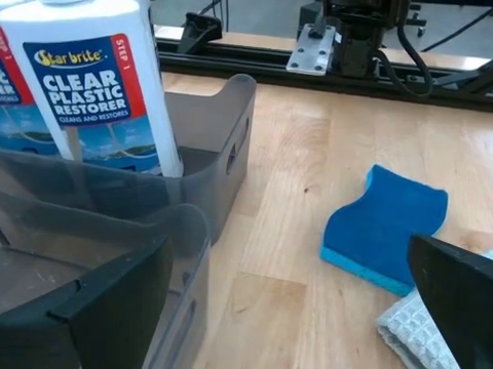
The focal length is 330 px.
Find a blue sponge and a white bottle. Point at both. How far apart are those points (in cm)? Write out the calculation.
Blue sponge: pixel (400, 209), depth ≈ 25.5 cm
White bottle: pixel (82, 41), depth ≈ 16.0 cm
Difference across the image ≈ 21.3 cm
Depth difference = 25.5 − 16.0 = 9.5 cm
Total distance = √(difference across the image² + depth difference²) = √(21.3² + 9.5²) = 23.3 cm
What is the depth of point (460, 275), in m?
0.083
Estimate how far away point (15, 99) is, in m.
0.203
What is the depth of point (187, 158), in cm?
31.9
